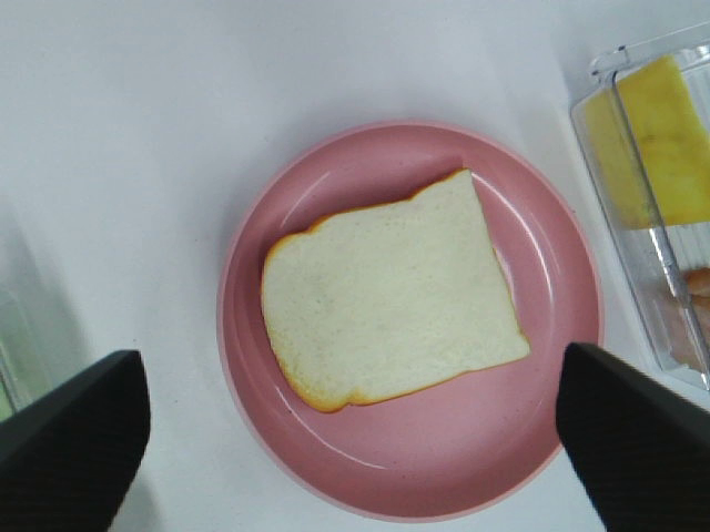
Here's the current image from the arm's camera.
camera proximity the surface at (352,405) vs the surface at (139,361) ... The surface at (139,361).
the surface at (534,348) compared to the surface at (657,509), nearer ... The surface at (657,509).
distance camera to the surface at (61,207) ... 294 mm.
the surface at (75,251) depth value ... 295 mm.
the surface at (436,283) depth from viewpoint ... 292 mm.
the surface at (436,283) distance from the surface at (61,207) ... 204 mm.
